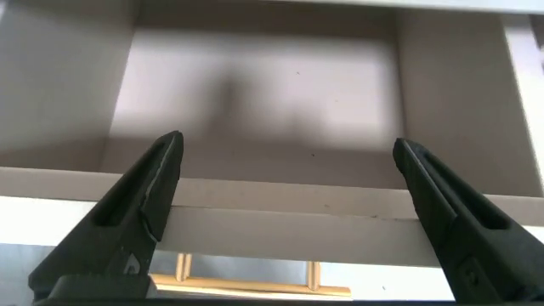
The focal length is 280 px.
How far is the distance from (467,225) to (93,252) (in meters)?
0.102

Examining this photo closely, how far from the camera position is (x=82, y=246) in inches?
2.76

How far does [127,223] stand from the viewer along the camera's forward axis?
7.8cm

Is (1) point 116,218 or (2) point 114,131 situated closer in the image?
(1) point 116,218

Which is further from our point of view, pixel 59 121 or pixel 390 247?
pixel 59 121

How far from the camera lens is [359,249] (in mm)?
116

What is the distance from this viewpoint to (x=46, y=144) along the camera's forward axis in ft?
0.717

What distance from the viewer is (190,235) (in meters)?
0.115

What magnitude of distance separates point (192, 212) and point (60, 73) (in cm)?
20.3

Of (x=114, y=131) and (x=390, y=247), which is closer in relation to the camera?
(x=390, y=247)

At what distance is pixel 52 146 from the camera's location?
22.3cm

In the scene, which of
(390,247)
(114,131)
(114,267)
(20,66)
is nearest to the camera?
(114,267)

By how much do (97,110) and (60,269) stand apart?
0.246m

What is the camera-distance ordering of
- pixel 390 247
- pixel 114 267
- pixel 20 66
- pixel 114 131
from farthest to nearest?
pixel 114 131
pixel 20 66
pixel 390 247
pixel 114 267

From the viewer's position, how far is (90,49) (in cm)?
25.9

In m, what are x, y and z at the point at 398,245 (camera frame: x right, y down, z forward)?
(0.053, 0.038, 0.115)

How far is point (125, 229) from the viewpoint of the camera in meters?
0.076

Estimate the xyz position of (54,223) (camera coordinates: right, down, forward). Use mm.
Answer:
(-93, 31, 119)

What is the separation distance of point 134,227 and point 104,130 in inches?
9.45

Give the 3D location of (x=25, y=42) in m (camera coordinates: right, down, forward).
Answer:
(-0.177, -0.079, 0.202)

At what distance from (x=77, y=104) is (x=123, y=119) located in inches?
1.96

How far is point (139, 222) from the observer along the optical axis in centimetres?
8.5
